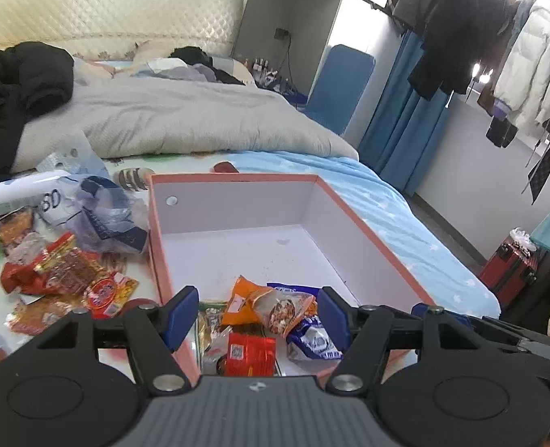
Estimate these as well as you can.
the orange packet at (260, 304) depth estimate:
354mm
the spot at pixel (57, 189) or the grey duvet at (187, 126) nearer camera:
The spot at pixel (57, 189)
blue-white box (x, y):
Not in frame
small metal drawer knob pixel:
Not in the image
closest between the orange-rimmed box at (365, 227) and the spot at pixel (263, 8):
The orange-rimmed box at (365, 227)
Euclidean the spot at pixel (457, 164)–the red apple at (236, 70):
No red apple in view
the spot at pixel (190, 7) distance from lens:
1452mm
